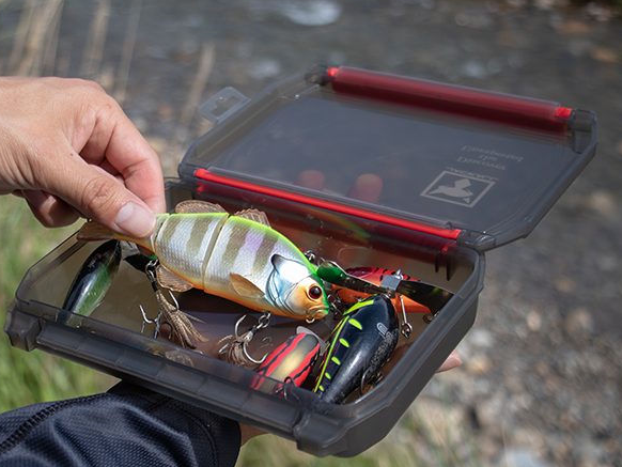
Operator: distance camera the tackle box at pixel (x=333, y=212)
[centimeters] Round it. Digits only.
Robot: 51
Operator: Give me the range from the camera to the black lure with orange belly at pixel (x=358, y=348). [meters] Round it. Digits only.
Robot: 0.43
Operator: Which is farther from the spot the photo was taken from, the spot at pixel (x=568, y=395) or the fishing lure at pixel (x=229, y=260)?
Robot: spot at pixel (x=568, y=395)
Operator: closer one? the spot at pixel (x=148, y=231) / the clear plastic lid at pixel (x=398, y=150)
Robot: spot at pixel (x=148, y=231)
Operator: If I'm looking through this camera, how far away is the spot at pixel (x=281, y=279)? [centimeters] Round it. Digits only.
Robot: 45
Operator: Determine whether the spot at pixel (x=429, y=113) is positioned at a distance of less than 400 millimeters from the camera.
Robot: nope
